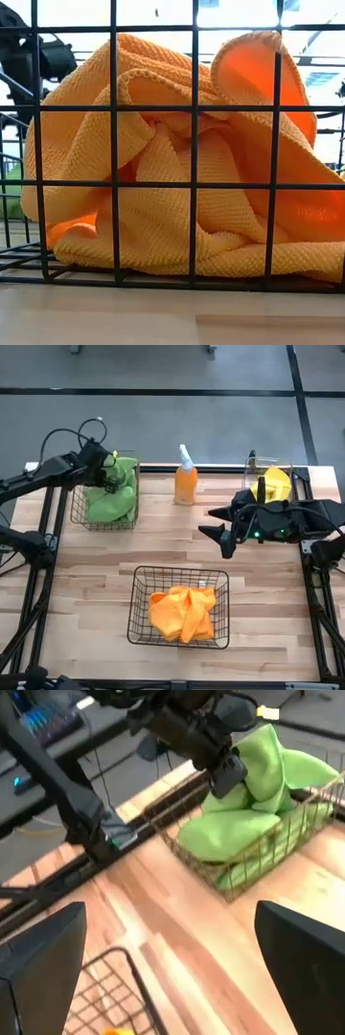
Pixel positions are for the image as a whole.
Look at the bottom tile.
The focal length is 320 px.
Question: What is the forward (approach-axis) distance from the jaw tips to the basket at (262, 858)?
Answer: 38.7 cm.

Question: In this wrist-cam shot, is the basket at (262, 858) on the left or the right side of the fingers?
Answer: Right.

